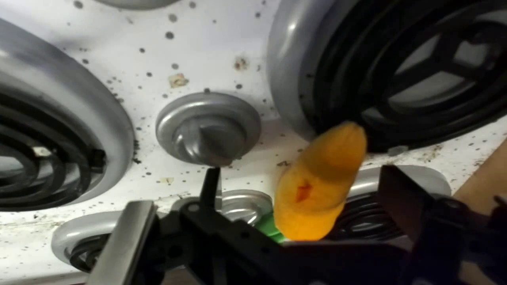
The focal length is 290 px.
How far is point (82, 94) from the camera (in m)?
0.120
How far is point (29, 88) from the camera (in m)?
0.112
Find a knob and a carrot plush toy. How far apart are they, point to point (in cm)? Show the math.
Knob: pixel (208, 122), depth ≈ 13.6 cm
Carrot plush toy: pixel (315, 182), depth ≈ 13.6 cm
Offset in the image plane ≈ 5.8 cm
Depth offset = 13.6 - 13.6 = 0.0 cm
Straight-line distance = sqrt(offset in the image plane^2 + depth offset^2) = sqrt(5.8^2 + 0.0^2) = 5.8 cm
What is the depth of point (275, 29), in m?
0.106
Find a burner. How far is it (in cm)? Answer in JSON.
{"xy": [363, 77], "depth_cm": 12.0}
